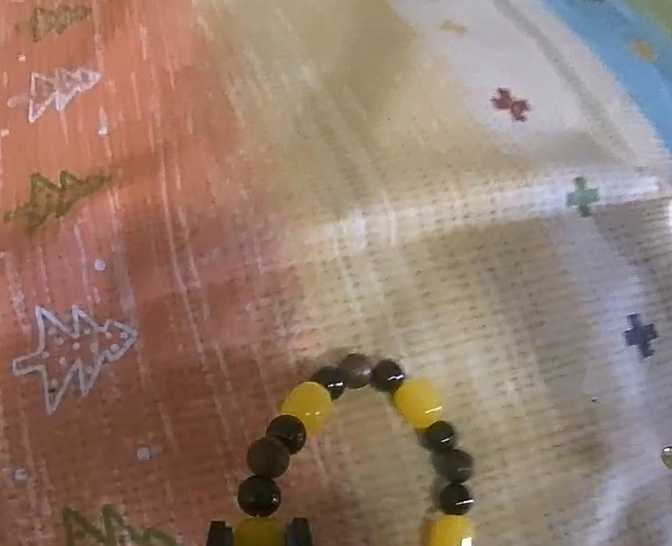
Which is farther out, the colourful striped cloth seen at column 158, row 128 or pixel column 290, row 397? colourful striped cloth seen at column 158, row 128
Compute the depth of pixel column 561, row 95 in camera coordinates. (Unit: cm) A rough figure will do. 24
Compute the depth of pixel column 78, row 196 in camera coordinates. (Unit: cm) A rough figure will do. 18
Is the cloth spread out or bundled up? Spread out, with slight creases.
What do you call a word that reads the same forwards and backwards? A palindrome.
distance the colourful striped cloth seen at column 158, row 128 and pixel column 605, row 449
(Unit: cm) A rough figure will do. 20
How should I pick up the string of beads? Gently, without tugging the string.
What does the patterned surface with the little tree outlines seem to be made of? It seems to be made of woven fabric.
